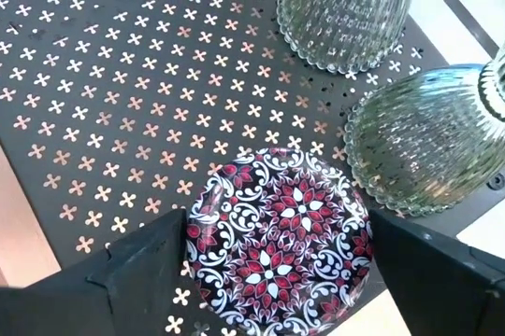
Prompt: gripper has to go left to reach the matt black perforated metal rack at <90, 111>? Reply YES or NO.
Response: YES

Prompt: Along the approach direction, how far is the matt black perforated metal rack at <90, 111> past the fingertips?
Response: Depth-wise, along the approach, the matt black perforated metal rack at <90, 111> lies in front of the fingers by 4.1 centimeters.

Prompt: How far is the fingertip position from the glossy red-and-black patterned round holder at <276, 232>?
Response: The distance from the fingertips to the glossy red-and-black patterned round holder at <276, 232> is 1.8 centimeters.

